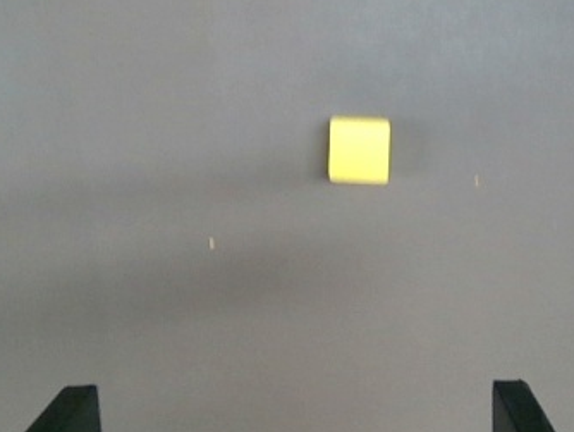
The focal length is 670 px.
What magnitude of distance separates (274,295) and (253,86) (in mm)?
190

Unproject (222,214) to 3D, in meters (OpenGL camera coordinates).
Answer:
(-0.057, 0.002, -0.611)

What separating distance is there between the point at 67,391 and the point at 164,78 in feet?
1.488

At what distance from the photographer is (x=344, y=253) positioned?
0.607m

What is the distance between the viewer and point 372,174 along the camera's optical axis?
54.7 cm

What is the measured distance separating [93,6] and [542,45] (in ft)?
1.299

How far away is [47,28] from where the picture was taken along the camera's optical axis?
0.593 meters

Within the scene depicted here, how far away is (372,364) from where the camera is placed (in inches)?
24.55

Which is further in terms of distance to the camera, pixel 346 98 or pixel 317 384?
pixel 317 384

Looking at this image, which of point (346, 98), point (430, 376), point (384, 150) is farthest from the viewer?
point (430, 376)

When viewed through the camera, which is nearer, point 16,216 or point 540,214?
point 540,214

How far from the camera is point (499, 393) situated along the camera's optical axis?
14.7 centimetres

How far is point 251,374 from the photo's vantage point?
63.6 centimetres

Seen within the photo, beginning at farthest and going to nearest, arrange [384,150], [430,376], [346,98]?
[430,376] → [346,98] → [384,150]

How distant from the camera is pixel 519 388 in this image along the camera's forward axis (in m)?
0.139

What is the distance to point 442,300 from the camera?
1.989 feet

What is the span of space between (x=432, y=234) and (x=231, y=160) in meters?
0.192

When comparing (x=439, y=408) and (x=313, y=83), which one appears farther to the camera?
(x=439, y=408)

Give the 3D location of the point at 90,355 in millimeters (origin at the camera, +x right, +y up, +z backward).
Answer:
(-181, -128, -648)

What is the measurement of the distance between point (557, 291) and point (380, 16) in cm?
29.5

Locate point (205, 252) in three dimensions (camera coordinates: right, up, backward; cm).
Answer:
(-7.3, -3.2, -61.9)

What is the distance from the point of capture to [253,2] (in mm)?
571

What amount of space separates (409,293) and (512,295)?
94 millimetres
